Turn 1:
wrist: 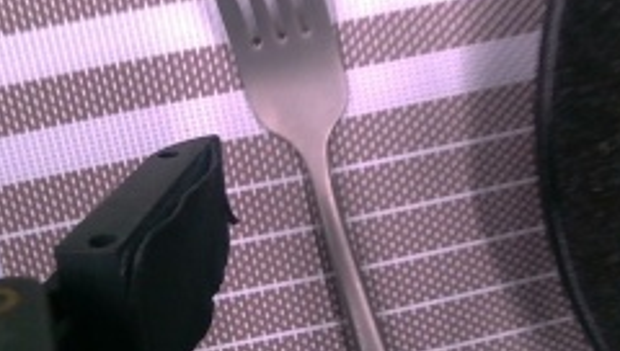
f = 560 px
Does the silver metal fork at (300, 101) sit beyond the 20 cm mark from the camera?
No.
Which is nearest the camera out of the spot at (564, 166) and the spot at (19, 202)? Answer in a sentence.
It looks like the spot at (564, 166) is nearer.
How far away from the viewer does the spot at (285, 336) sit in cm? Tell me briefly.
Around 14.8 cm.
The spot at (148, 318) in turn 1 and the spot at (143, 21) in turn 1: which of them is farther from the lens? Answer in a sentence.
The spot at (143, 21) in turn 1 sits farther back.
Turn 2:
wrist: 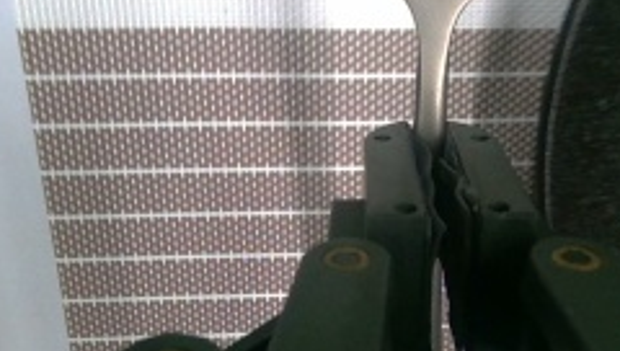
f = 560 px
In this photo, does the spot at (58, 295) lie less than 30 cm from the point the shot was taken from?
Yes.
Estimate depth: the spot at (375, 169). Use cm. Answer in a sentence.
That's 8.9 cm.
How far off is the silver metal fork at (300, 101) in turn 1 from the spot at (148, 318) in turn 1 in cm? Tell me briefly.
Around 7.4 cm.
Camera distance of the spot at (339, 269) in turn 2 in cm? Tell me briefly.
About 7.0 cm from the camera.
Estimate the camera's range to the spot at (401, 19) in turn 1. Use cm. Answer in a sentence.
I'd say 13.2 cm.
